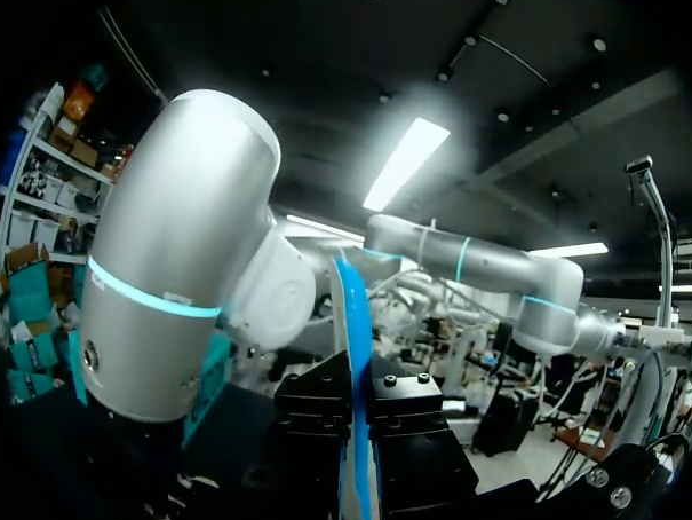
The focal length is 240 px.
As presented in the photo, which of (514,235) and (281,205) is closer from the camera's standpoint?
(514,235)

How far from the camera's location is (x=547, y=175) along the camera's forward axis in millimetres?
1971

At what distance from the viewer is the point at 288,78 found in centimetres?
193.3

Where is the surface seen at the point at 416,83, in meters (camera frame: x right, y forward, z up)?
(0.584, 1.610, 1.534)

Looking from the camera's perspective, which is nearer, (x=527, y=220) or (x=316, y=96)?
(x=316, y=96)

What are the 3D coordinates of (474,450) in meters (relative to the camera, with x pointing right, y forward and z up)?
(1.076, 1.363, -1.629)

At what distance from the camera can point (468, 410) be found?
1.60m

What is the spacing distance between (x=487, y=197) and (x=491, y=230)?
3.669ft

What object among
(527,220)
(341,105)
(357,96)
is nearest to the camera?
(357,96)

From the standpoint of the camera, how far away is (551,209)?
241.0cm

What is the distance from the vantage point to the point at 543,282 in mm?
325

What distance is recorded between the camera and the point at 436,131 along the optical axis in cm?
152.5

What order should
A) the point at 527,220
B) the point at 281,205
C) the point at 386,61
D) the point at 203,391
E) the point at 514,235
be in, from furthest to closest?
the point at 281,205, the point at 514,235, the point at 527,220, the point at 386,61, the point at 203,391

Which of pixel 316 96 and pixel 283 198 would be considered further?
pixel 283 198

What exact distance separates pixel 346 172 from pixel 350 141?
794mm

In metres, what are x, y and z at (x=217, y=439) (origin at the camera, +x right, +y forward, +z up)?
(-0.293, 0.369, -0.392)

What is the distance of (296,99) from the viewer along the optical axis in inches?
88.03

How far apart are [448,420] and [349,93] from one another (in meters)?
3.09

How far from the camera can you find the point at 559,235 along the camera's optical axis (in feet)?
8.68

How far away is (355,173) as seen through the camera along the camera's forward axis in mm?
3538

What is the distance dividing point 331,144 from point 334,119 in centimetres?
53.4

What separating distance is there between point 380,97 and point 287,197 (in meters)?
3.24

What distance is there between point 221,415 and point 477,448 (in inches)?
82.08
